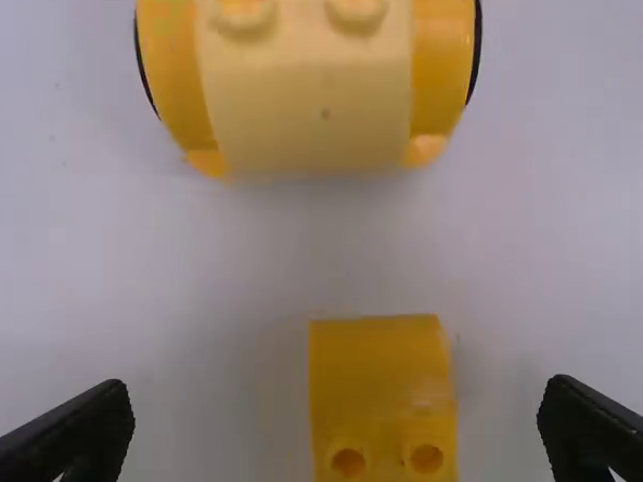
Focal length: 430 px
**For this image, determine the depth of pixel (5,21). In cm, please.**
10.2 centimetres

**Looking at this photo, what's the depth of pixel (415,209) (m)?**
0.105 metres

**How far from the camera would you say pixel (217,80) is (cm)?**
6.7 centimetres

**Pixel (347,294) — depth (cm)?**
10.8 centimetres

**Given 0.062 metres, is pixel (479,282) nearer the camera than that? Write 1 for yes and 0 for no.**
0

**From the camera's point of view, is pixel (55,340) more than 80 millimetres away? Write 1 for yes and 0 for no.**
1

